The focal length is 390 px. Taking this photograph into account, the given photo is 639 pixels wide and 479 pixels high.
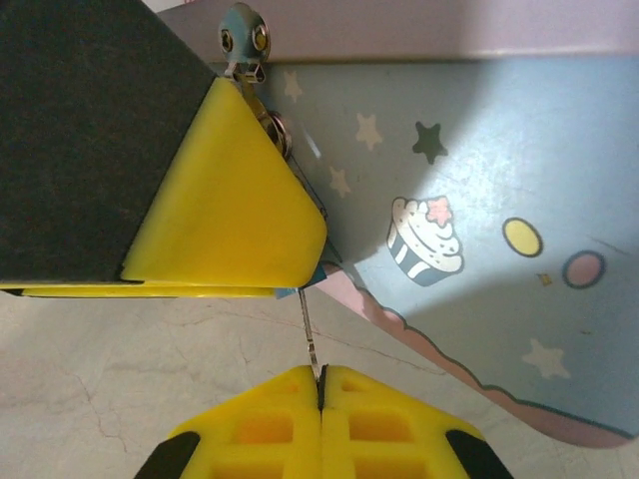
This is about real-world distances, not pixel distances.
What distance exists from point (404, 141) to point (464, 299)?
0.028 metres

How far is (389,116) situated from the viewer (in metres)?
0.062

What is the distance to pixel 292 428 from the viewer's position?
68mm

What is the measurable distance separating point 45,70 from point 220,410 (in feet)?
0.197

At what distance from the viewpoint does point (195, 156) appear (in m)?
0.062

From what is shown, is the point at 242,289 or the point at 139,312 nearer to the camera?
the point at 242,289

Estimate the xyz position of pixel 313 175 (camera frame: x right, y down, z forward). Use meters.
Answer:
(0.000, -0.014, 0.085)

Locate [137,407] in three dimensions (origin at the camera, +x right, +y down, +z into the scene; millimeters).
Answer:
(-95, 89, 209)

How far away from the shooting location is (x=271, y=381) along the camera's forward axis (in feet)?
0.271

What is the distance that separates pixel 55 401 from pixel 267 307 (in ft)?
0.503

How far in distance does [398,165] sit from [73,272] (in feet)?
0.168

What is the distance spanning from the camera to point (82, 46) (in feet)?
0.180

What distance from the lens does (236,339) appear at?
20.6cm

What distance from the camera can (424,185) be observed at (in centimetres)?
6.1

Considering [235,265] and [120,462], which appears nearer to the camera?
[235,265]

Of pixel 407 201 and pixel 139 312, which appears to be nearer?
pixel 407 201

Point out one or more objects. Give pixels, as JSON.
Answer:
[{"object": "padlock", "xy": [299, 290]}, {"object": "thin metal key", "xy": [311, 340]}]

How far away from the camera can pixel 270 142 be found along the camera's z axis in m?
0.071
